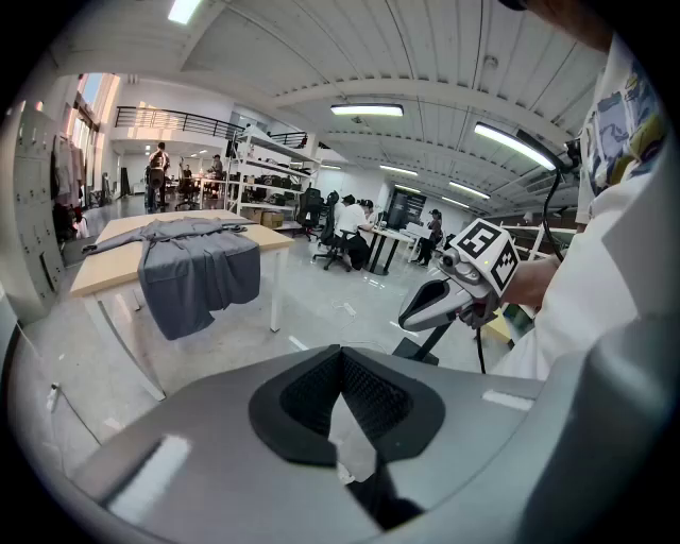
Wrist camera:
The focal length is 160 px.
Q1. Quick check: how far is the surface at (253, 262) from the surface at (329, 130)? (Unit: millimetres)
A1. Estimated: 4643 mm.

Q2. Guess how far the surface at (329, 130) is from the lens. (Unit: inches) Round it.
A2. That's 137 in.

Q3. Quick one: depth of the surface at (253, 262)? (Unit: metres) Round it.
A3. Around 0.70 m.

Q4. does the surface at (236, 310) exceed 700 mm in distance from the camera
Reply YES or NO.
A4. YES

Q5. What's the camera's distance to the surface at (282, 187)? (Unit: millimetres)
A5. Its depth is about 3183 mm.

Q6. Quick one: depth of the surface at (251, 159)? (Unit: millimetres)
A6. The surface at (251, 159) sits about 2196 mm away.

